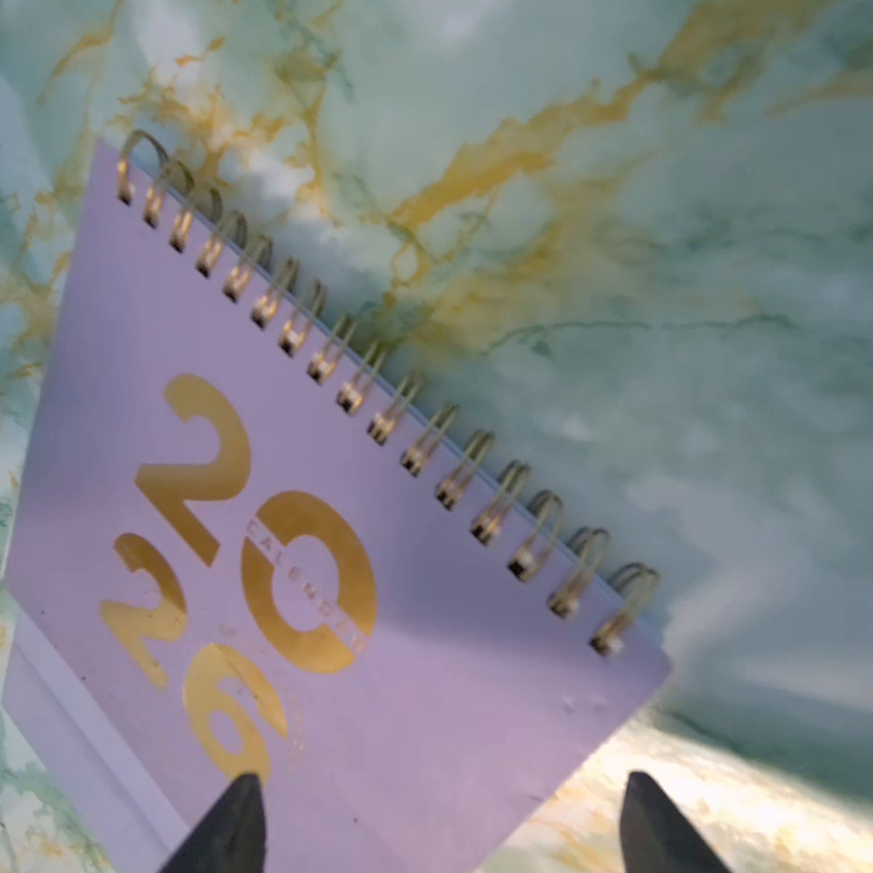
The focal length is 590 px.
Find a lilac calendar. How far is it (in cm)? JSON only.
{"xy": [319, 608], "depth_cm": 11.9}
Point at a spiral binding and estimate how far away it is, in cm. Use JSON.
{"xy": [231, 229], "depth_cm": 12.7}
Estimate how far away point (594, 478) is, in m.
0.102
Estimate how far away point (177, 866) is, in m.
0.072
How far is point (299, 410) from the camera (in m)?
0.113
